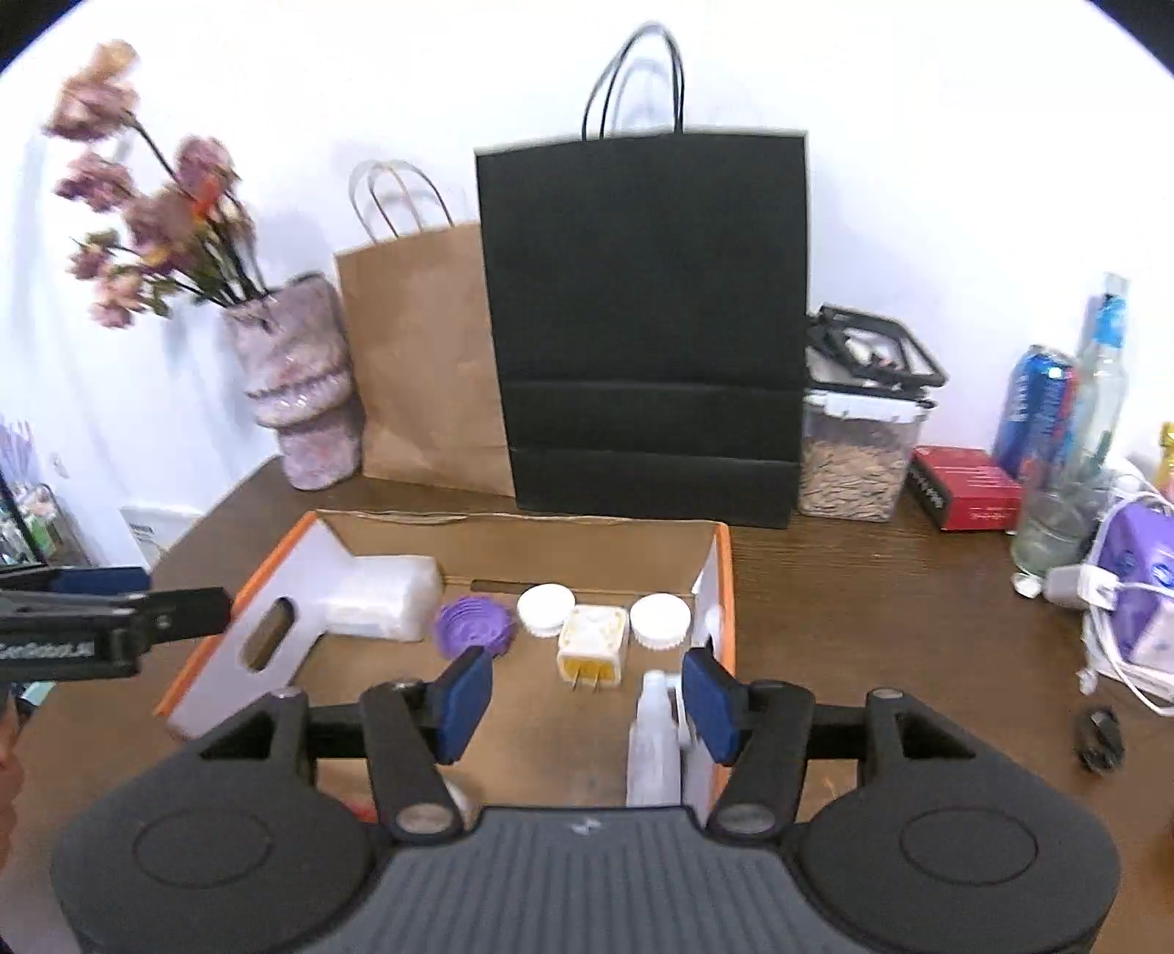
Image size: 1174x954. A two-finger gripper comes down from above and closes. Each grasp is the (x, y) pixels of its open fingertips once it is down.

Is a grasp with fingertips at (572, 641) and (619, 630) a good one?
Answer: No

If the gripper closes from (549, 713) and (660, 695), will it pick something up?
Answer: No

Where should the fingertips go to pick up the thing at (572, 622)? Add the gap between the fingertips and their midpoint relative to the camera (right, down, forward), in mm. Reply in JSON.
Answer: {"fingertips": [[552, 654], [643, 659]], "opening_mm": 62, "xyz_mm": [5, 85, 358]}

